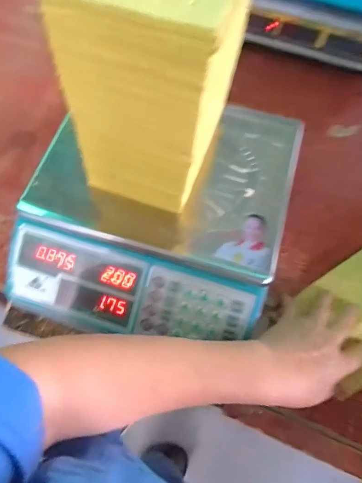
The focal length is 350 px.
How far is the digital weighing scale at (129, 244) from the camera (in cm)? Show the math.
Opposite edges: (15, 221), (285, 221)
Real span ≈ 33.4 cm
Apparent span = 285 − 15 = 270 px
Distance = focal length × real span / apparent span = 350 × 33.4 / 270 = 43.3 cm
